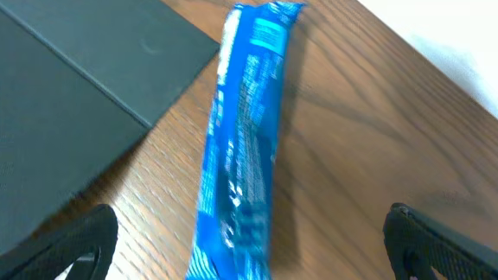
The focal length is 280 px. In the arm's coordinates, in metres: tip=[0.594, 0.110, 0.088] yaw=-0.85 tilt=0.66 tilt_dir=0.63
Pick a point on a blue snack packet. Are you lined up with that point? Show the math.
Blue snack packet: at (230, 253)
Going straight down, the gripper lands at: (238, 212)
Error right in the picture ≈ -0.004 m
Error up in the picture ≈ -0.022 m
Picture right, in the arm's axes = (cos(yaw), sin(yaw)) = (cos(-0.85), sin(-0.85)) = (0.660, -0.751)
Picture up, in the arm's axes = (-sin(yaw), cos(yaw)) = (0.751, 0.660)
Move = error right * picture right + error up * picture up = -0.004 * (0.660, -0.751) + (-0.022) * (0.751, 0.660) = (-0.019, -0.012) m
New position = tip + move = (0.594, 0.110) + (-0.019, -0.012) = (0.575, 0.098) m
Length of the move = sqrt((-0.019)^2 + (-0.012)^2) = 0.022 m
Lined up (within 0.02 m)? 0.022 >= 0.02, so no
